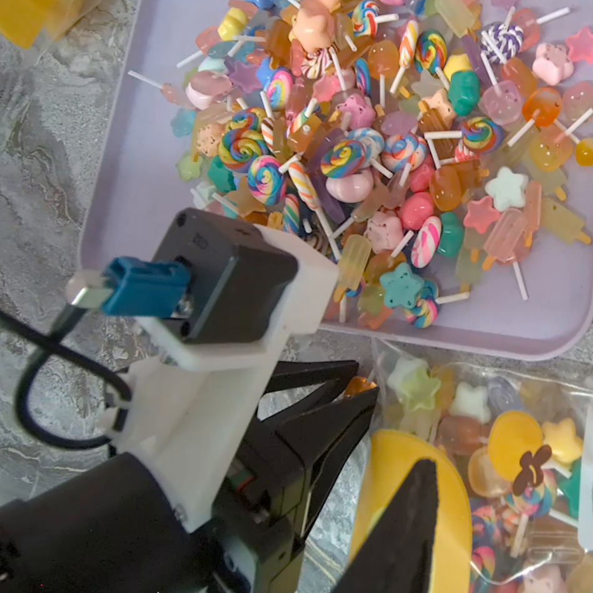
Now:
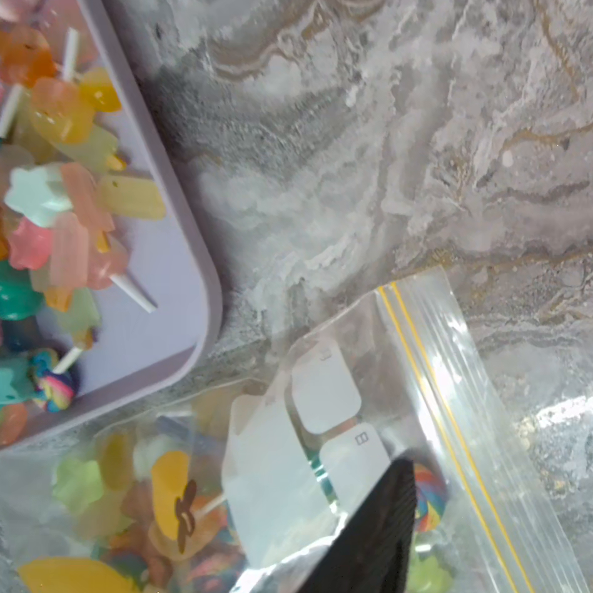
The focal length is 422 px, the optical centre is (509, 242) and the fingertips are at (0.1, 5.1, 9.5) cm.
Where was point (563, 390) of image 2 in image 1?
out of view
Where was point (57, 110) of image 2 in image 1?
[553, 149]
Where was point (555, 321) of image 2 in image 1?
out of view
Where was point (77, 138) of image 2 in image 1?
[547, 168]
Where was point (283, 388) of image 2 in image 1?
out of view
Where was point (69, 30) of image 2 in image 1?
[589, 108]
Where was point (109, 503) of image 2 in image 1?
[435, 417]
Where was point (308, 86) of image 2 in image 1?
out of view
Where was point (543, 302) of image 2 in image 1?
out of view
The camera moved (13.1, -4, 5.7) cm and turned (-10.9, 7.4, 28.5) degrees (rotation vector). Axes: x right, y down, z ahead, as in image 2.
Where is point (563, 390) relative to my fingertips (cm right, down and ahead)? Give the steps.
Match in image 1: out of view, so can't triangulate
Depth ≈ 16.1 cm
Right of the camera ≈ 2.1 cm
Down from the camera ≈ 5.3 cm
From the fingertips = (right, down, depth) - fingertips = (2.1, 5.3, 16.1) - (0.1, 5.1, 9.5) = (2.0, 0.2, 6.6) cm
Between the fingers? no
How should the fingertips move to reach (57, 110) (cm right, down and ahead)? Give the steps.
Match in image 1: (553, 149)
Lens distortion: small
Without the rotation = (553, 149) rotated by (10.9, -7.4, -28.5) degrees = (428, 66)
Shift in x = 428 - 57 = 371 px
Pixels from centre = 428 - 509 = -81 px
Depth = (focal length · move right - pixels from centre · move ahead) / shift = (422 · 13.1 - (-81) · 5.7) / 371 = (5528.2 - (-461.7)) / 371 = 5989.9 / 371 = 16.1 cm
Right of the camera ≈ -17.4 cm
Down from the camera ≈ -4.7 cm
From the fingertips = (right, down, depth) - fingertips = (-17.4, -4.7, 16.1) - (0.1, 5.1, 9.5) = (-17.5, -9.8, 6.6) cm
Between the fingers? no
